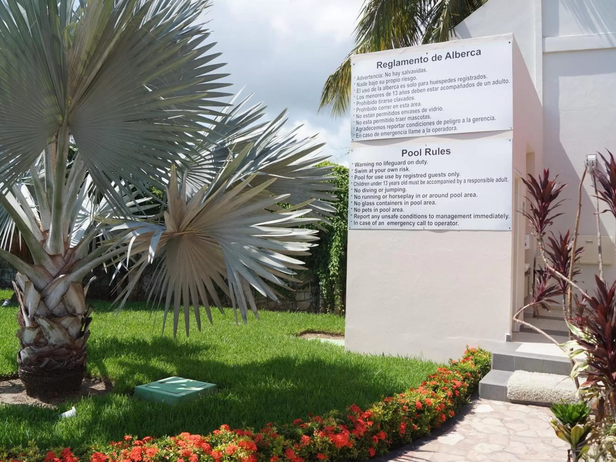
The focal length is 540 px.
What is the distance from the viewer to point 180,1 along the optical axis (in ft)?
14.2

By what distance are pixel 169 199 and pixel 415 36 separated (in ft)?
34.1

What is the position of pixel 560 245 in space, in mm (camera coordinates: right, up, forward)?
(2885, -163, 6246)

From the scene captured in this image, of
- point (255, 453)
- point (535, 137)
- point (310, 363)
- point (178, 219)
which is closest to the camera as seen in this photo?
point (255, 453)

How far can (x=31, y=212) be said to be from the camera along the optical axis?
4872 mm

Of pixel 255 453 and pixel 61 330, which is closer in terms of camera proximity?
pixel 255 453

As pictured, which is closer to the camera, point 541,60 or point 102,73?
point 102,73

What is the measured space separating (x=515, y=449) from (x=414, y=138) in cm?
378

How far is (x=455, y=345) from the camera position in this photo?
639 centimetres

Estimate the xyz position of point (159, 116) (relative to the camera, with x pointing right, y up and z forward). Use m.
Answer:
(-1.11, 0.86, 4.06)

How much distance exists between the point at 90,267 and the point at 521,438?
3.77 meters

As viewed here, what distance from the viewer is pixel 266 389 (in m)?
4.84

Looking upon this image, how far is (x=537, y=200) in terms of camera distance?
17.4 feet

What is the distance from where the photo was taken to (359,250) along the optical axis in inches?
274

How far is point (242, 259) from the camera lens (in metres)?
3.77

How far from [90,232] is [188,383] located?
160cm

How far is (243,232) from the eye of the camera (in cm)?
391

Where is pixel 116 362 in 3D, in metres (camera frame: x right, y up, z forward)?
(-2.05, -1.41, 5.81)

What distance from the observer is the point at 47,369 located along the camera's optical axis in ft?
14.7

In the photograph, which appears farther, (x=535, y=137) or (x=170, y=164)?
(x=535, y=137)

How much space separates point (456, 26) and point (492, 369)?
20.0 feet

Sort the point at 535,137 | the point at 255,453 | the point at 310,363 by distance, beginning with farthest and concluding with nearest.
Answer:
the point at 535,137
the point at 310,363
the point at 255,453

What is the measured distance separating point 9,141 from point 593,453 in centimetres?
423
